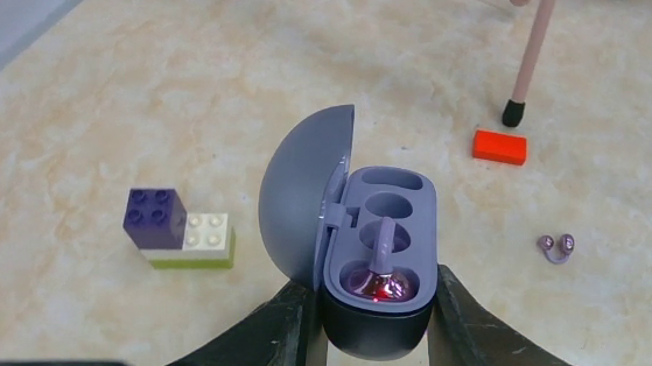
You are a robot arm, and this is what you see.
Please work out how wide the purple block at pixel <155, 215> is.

4.2 centimetres

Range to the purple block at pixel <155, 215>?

35.2 centimetres

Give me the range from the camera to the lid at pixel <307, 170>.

11.0 centimetres

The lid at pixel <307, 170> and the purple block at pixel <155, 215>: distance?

27.9 centimetres

